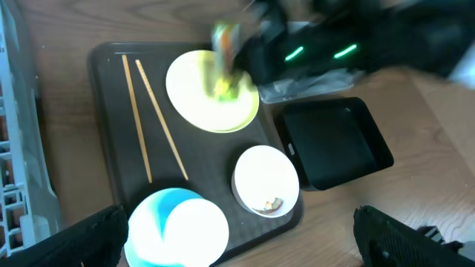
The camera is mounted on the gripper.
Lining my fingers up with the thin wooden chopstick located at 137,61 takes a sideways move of 19 cm left.
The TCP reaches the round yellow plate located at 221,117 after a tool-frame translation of 3 cm left, 10 cm down and 36 cm forward.
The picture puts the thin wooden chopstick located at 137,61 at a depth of 44 cm.
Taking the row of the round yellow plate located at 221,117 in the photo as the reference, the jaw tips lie below it.
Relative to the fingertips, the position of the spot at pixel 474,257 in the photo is lower.
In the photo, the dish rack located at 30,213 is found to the left of the gripper.
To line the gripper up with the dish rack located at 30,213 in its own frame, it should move 19 cm left and 9 cm down.
